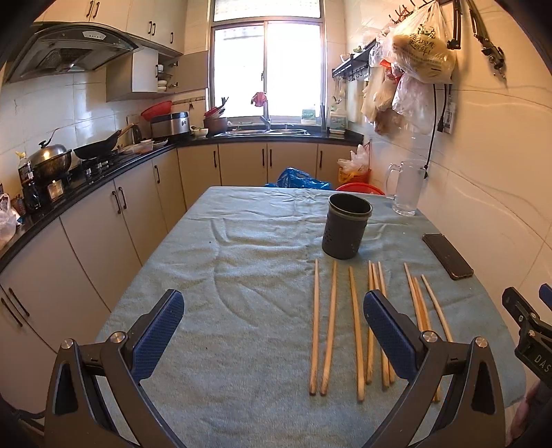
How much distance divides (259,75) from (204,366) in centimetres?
220.7

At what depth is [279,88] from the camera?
171.3 cm

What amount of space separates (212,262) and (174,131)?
1455mm

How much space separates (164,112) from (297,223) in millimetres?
1855

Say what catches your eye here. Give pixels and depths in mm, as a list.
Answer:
- desk [214, 275]: 336 mm

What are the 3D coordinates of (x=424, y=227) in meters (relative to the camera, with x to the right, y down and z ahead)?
(0.421, -0.006, 0.486)

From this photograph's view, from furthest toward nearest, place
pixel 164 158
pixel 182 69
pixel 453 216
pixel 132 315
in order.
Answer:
1. pixel 182 69
2. pixel 164 158
3. pixel 453 216
4. pixel 132 315

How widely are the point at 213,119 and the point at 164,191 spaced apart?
2.572 feet

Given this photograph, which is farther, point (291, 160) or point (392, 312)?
point (291, 160)

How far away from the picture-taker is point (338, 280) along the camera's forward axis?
333mm

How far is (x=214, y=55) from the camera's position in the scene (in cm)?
152.8

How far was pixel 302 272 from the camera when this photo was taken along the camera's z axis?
35.1 cm

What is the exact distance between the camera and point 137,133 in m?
1.384

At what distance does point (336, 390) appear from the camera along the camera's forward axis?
6.96 inches

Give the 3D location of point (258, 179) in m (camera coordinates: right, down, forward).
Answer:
(-0.121, -0.382, 1.571)

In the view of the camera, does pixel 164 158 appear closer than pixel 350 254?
No

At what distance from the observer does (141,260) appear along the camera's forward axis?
111.6 cm

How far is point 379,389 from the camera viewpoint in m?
0.170
